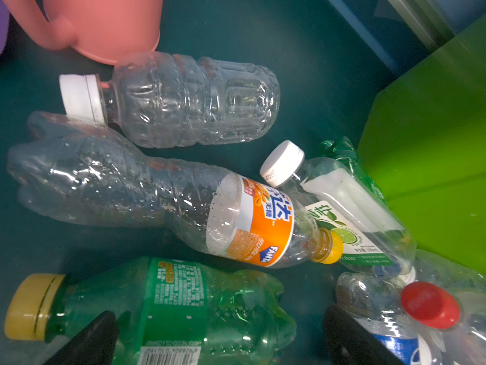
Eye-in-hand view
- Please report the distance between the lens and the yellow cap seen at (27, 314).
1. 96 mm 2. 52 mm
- 1.
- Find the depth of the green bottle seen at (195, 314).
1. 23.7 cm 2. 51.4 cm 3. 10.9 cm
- 3.
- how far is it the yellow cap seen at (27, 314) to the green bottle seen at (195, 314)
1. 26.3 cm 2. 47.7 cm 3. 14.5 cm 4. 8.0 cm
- 4.
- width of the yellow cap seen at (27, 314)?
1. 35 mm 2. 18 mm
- 2.
